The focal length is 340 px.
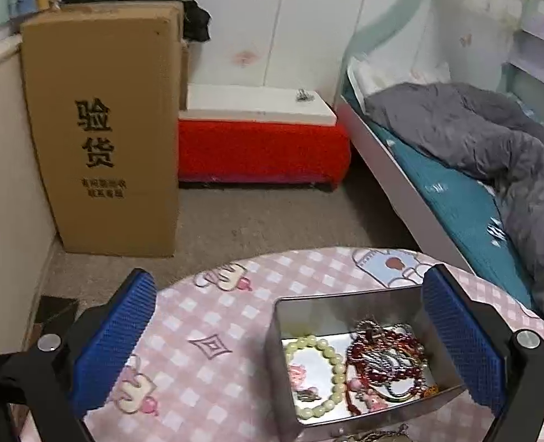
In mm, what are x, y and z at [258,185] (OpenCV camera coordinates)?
(-61, -166, 1612)

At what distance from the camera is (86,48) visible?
0.69 meters

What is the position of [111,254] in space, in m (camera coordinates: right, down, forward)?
(-0.591, 0.136, 1.169)

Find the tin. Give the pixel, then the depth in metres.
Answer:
[342,315], 0.263 metres

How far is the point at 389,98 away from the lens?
1.33 metres

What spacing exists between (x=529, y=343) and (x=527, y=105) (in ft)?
7.53

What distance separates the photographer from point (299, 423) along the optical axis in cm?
17.0

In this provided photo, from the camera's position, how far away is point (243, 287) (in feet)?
1.03

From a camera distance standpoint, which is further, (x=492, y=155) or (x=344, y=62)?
(x=344, y=62)

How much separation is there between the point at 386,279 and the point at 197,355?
0.663 ft

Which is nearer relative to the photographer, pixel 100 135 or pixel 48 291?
pixel 100 135

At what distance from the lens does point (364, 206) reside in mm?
1617

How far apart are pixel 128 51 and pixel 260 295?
0.72 m

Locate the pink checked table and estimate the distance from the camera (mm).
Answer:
[198, 410], 224 mm

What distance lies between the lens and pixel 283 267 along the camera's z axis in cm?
34.1

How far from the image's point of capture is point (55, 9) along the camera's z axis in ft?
2.47

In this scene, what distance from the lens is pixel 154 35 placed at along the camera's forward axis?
705 mm

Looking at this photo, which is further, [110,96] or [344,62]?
[344,62]

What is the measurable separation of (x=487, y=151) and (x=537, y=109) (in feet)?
3.44
